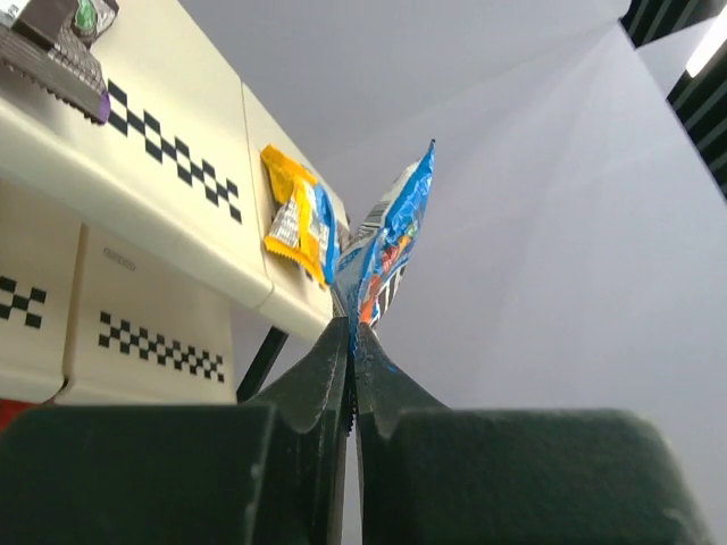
Question: How far does point (165, 161) lie from the point of view of this shot, in inches?
Answer: About 10.1 in

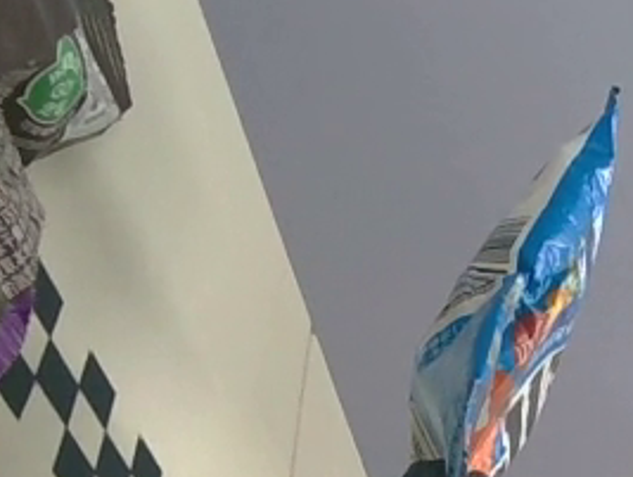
Question: How far does point (216, 340) lie from the point of view of this shot, in inches?
Answer: About 10.8 in

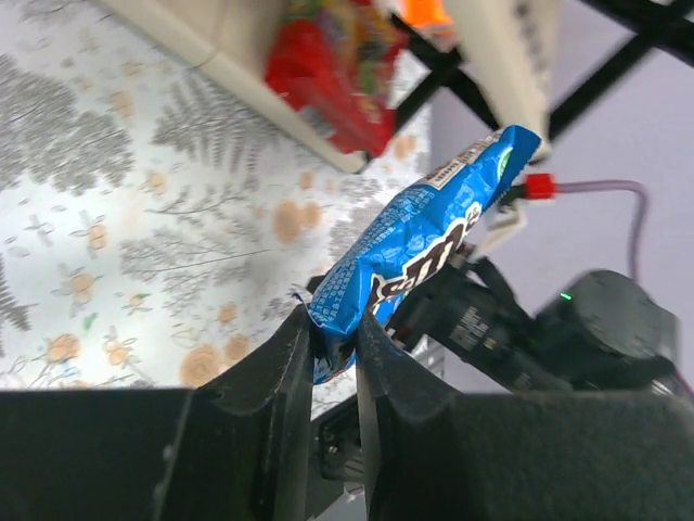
Question: How far does point (155, 379) lie from the point of view of this shot, in inches?
Answer: About 13.2 in

